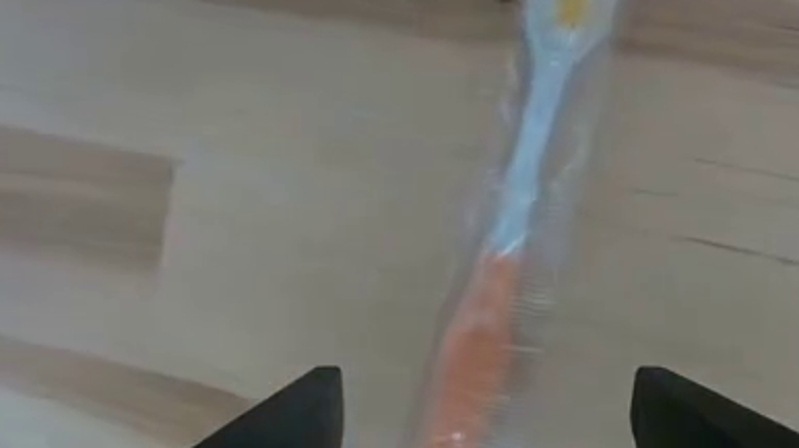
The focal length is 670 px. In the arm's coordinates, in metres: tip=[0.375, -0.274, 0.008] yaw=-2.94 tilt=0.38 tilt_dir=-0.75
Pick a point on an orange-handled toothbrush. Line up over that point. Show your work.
Orange-handled toothbrush: pixel (475, 345)
Where the gripper would land: (509, 383)
Error right in the image ≈ -0.007 m
Error up in the image ≈ 0.007 m
Image right, in the arm's axes = (cos(yaw), sin(yaw)) = (cos(-2.94), sin(-2.94)) = (-0.980, -0.200)
Image up, in the arm's axes = (-sin(yaw), cos(yaw)) = (0.200, -0.980)
Move = error right · image right + error up · image up = -0.007 · (-0.980, -0.200) + 0.007 · (0.200, -0.980) = (0.008, -0.005) m
Goal = tip + move = (0.375, -0.274) + (0.008, -0.005) = (0.383, -0.279) m
Distance to move = √(0.008² + (-0.005)²) = 0.009 m
Already lined up (within 0.02 m)? 0.009 < 0.02, so yes
